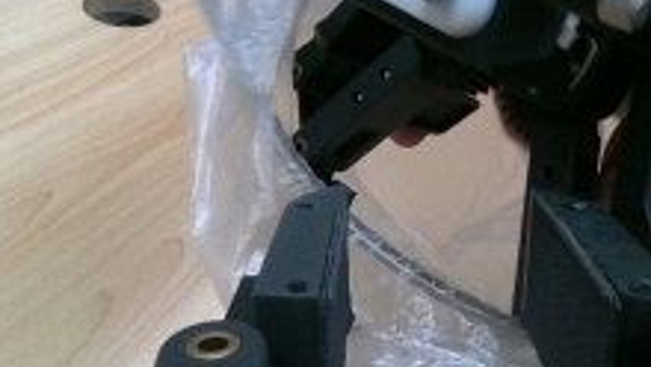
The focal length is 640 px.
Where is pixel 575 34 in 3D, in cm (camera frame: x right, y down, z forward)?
(5.4, -3.2, 13.6)

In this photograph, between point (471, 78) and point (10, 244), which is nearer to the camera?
point (471, 78)

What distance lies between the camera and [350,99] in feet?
0.569

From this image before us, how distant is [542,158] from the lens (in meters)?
0.142

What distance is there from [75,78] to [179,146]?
0.080 m

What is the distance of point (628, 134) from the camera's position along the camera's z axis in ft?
0.433

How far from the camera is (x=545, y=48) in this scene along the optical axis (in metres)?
0.136

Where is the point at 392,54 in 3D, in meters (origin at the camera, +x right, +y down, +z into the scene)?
(0.017, -0.033, 0.165)

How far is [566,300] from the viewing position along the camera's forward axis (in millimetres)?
84

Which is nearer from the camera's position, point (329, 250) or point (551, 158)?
point (329, 250)

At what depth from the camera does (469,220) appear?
35.4 centimetres

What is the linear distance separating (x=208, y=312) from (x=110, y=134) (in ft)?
0.411

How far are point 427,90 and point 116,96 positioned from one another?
256 millimetres

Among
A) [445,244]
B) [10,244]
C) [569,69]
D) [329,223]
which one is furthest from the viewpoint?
[445,244]

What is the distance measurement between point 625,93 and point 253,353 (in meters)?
0.107

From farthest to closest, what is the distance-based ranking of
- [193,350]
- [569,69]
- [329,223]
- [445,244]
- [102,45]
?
[102,45] > [445,244] > [569,69] > [329,223] > [193,350]

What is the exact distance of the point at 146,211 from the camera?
317 millimetres

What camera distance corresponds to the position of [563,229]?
0.088 m

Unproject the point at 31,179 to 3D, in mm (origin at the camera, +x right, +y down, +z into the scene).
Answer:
(-139, -2, 319)

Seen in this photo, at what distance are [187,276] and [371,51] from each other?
0.157m

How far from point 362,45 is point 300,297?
115 mm

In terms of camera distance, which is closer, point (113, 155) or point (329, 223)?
point (329, 223)

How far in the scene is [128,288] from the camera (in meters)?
0.283
